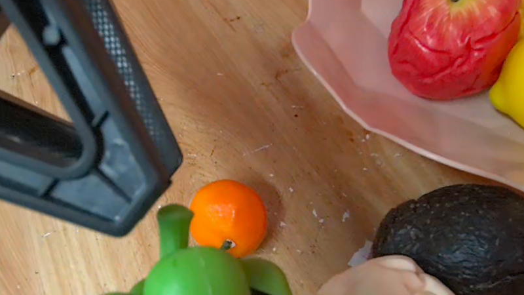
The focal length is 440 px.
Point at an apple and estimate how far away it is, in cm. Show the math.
Pixel: (454, 27)
Edges: (402, 5), (508, 53)
Apparent span = sqrt((508 - 402)^2 + (53 - 5)^2) = 116 px
Actual span ≈ 6.3 cm
Depth = focal length * actual span / apparent span = 440 * 6.3 / 116 = 23.9 cm
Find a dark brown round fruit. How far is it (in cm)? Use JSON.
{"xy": [476, 235], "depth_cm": 19.2}
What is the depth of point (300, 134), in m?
0.303
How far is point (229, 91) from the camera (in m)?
0.333
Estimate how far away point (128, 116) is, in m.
0.088
